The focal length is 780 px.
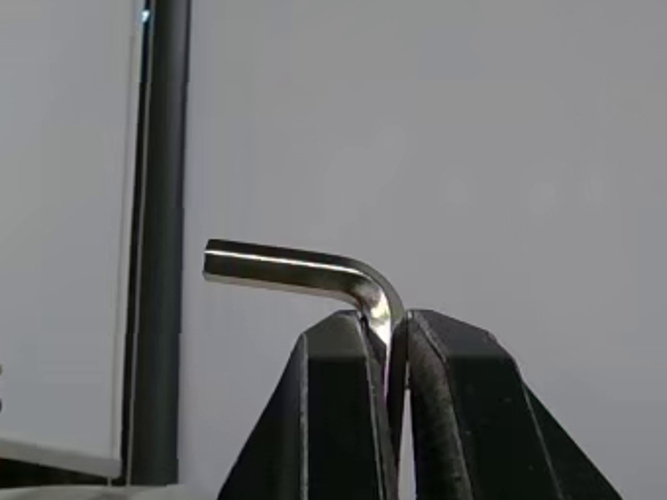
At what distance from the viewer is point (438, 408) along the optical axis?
75 mm

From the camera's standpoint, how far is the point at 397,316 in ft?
0.32

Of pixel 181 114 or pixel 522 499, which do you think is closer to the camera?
pixel 522 499

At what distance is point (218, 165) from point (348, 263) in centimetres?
70.7

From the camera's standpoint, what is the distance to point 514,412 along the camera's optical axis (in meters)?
0.07

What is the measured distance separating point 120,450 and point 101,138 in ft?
1.12

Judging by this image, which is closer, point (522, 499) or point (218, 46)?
point (522, 499)

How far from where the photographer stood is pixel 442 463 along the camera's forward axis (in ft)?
0.23

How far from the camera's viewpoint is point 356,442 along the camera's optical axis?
6.8cm

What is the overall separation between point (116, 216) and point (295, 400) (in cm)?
77.7

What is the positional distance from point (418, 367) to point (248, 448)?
22 millimetres

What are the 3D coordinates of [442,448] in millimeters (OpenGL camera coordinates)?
(10, -18, -71)

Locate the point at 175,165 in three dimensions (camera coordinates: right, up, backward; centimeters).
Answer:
(-16.9, 9.0, -82.1)

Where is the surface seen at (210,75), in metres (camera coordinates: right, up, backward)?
(-0.128, 0.180, -0.804)

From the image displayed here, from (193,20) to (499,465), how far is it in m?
0.80

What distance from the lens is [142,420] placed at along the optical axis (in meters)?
0.83

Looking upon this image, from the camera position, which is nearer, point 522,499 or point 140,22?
point 522,499

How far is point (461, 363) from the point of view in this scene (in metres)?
0.08

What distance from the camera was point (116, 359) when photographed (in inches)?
32.84

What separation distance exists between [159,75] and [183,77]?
25mm

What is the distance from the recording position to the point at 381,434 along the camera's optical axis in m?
0.07
